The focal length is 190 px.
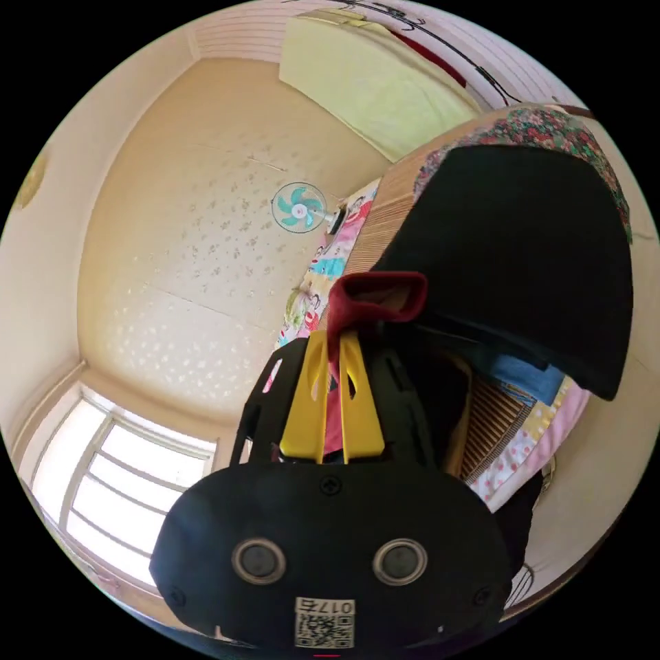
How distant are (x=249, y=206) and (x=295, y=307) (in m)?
1.090

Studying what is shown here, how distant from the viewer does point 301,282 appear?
193.9 centimetres

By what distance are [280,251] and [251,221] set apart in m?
0.423

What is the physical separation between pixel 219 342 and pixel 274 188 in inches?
65.76

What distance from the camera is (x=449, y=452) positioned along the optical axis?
26.2cm

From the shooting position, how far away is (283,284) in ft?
6.218

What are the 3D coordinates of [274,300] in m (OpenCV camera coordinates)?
(-0.536, -0.363, 1.931)

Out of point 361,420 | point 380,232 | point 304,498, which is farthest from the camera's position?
point 380,232

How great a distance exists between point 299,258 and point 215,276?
85.7 centimetres

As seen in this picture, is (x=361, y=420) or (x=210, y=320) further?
(x=210, y=320)

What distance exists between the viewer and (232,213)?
1.491 metres

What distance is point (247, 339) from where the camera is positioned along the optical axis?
2.010 m

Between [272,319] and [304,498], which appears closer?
[304,498]

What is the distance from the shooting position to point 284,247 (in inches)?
69.27

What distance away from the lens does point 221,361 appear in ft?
6.616

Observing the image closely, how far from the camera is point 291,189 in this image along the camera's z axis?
4.180 ft

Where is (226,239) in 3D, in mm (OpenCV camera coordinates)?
(-956, -912, 1576)

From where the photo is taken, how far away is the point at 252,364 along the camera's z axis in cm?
213.5

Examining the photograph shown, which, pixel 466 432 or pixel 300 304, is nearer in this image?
pixel 466 432

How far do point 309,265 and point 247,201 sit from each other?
0.889 metres

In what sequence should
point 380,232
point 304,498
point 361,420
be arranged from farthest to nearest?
point 380,232 → point 361,420 → point 304,498

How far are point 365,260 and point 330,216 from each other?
3.049 ft

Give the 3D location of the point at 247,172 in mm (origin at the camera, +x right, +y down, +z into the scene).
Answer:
(-743, -1527, 1354)
